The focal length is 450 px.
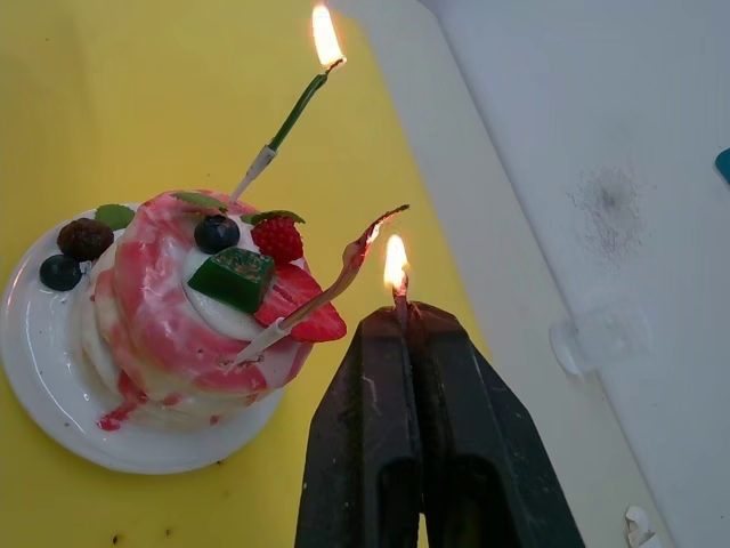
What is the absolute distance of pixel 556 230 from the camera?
664 millimetres

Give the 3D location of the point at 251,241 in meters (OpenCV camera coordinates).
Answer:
(-0.041, -0.012, 0.161)

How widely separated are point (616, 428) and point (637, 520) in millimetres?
114

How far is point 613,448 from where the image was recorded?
1.751 feet

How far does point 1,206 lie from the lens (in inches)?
7.12

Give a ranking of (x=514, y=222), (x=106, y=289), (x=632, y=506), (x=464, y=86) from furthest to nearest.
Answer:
(x=464, y=86), (x=514, y=222), (x=632, y=506), (x=106, y=289)

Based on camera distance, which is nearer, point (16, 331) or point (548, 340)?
point (16, 331)

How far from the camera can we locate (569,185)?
0.656m

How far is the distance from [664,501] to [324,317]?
0.611 metres

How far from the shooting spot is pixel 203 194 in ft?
0.610

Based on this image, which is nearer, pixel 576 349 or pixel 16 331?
pixel 16 331

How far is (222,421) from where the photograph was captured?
188 mm

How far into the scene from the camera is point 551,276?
25.58 inches

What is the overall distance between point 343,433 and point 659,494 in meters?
0.667

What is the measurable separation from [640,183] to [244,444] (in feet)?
2.014

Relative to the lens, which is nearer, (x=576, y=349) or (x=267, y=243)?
(x=267, y=243)

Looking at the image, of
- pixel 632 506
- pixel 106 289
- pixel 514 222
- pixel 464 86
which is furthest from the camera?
pixel 464 86

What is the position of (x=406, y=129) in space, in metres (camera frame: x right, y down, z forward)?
(0.049, -0.166, 0.505)

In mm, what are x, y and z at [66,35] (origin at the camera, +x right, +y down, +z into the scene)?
(-165, -133, 242)

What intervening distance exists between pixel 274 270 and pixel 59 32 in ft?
0.669

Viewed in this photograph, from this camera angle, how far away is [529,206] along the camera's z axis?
27.41 inches

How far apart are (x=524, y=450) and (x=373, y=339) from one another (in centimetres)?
3.0

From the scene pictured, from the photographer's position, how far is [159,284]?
0.467 ft
